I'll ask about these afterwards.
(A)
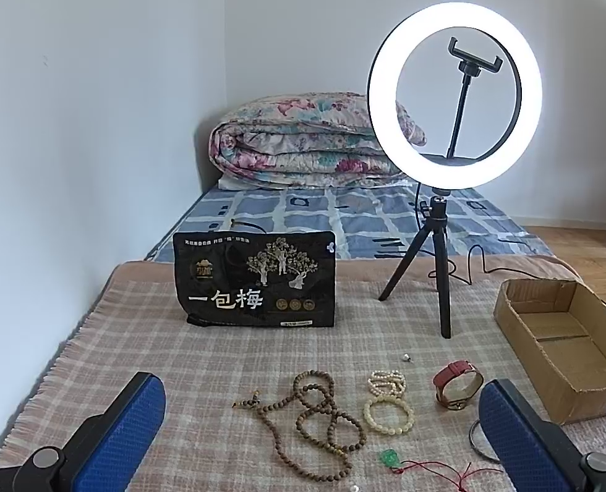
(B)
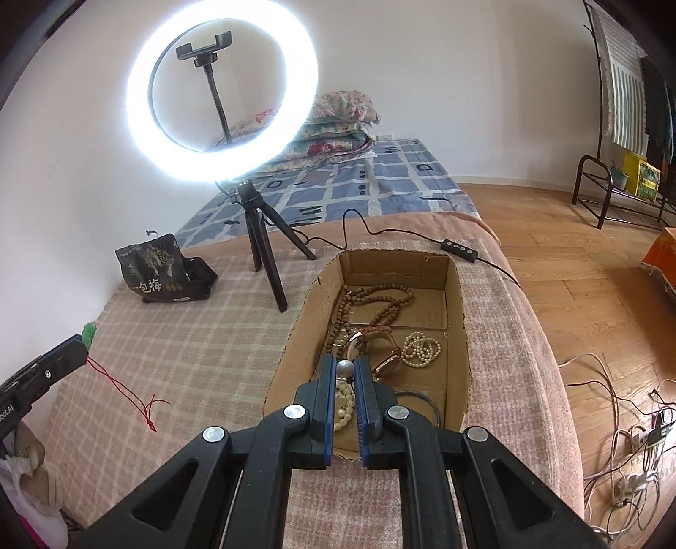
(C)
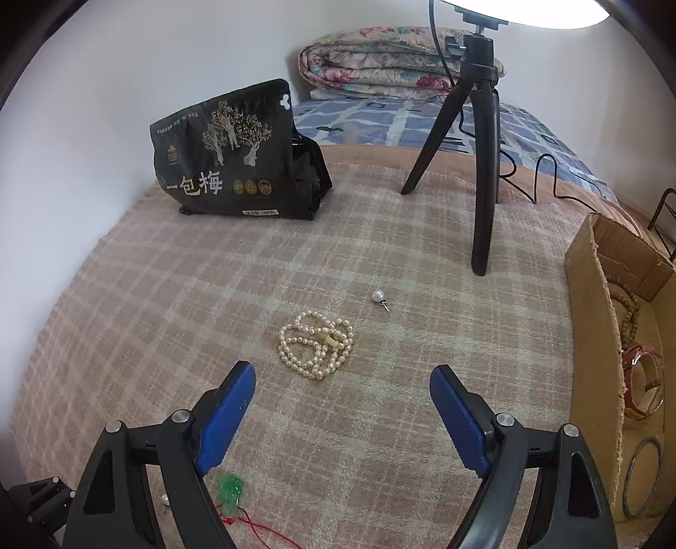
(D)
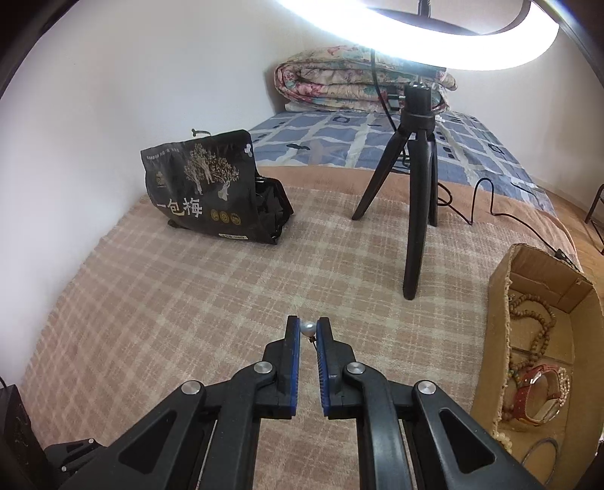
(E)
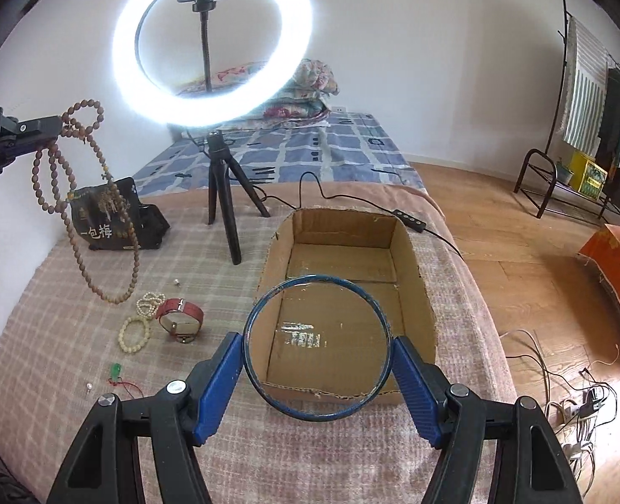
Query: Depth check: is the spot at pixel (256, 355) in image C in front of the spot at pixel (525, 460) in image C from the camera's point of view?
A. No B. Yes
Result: A
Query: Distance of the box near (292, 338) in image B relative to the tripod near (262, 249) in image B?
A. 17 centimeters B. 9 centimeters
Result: A
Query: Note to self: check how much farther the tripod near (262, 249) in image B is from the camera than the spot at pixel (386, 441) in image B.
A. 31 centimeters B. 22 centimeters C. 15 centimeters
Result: A
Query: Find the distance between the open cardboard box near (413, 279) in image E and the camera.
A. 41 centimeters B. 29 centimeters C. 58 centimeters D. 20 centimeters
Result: B
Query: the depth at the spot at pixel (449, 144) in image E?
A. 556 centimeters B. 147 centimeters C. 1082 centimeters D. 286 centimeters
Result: B
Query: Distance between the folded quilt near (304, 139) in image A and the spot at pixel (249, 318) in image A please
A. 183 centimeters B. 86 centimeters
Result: B
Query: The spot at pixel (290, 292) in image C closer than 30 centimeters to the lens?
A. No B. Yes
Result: B
